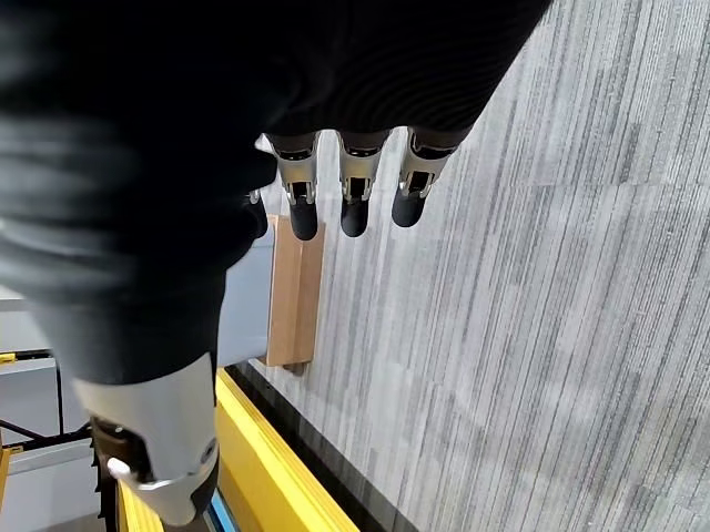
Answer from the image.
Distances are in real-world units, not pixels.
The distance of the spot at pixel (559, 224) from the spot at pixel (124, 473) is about 571 mm.
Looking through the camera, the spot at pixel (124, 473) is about 75 mm away.
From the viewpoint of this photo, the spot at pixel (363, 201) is 163 mm away.
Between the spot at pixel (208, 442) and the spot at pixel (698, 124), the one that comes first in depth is the spot at pixel (208, 442).
